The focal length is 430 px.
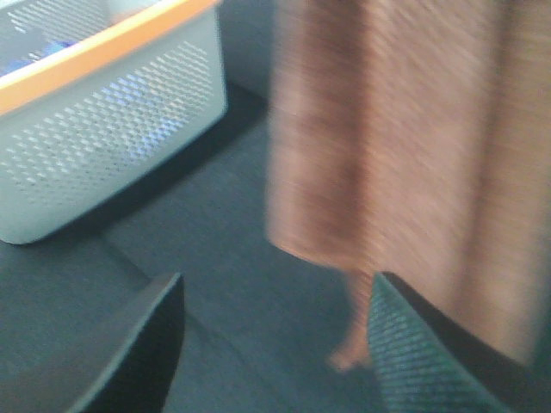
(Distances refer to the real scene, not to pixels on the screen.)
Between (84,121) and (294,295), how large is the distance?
0.279 m

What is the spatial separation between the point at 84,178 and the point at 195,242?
0.474 ft

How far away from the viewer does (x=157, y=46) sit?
46.0 cm

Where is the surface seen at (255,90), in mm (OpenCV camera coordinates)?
(-32, -157, 669)

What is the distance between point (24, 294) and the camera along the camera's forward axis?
45.2cm

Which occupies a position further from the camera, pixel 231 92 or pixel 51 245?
pixel 231 92

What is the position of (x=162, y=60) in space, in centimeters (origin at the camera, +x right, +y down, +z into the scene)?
(-12.5, -14.5, 47.7)

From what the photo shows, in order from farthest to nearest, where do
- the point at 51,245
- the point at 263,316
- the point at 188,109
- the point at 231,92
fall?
the point at 231,92 > the point at 188,109 > the point at 51,245 > the point at 263,316

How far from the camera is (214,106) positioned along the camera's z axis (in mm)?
594

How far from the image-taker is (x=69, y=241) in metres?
0.496

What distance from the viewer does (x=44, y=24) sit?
63.1cm

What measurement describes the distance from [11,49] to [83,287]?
386mm

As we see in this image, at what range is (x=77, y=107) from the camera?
43.1 centimetres

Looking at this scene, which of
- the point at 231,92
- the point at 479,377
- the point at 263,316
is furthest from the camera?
the point at 231,92

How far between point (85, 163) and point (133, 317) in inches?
16.69

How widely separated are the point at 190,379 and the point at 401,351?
324 mm

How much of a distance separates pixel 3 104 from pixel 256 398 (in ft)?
1.087

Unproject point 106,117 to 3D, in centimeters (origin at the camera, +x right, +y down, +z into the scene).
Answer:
(-18.1, -8.0, 46.4)

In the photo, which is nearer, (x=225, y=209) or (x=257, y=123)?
(x=225, y=209)

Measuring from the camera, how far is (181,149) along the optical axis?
58.4cm

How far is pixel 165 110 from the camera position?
524 millimetres

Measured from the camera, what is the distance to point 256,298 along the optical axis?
16.94 inches

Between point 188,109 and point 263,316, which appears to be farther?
point 188,109
